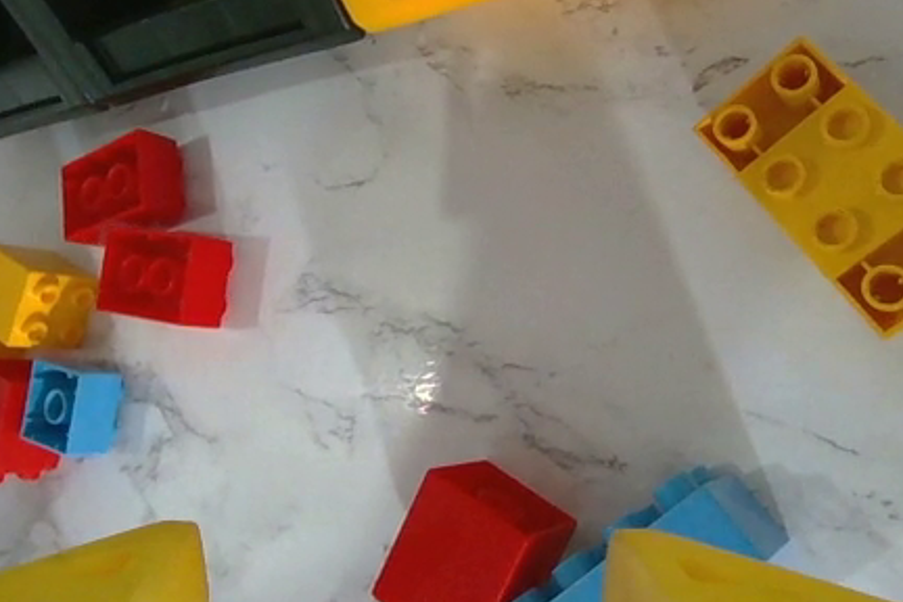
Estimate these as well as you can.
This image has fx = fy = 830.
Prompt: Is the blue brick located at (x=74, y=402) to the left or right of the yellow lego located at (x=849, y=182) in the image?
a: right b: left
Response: b: left

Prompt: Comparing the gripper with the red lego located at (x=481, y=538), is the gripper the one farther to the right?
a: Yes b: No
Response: b: No

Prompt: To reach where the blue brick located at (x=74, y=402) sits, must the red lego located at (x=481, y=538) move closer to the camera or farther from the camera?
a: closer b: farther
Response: b: farther

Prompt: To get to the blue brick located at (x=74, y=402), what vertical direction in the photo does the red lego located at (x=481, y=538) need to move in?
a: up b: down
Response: a: up

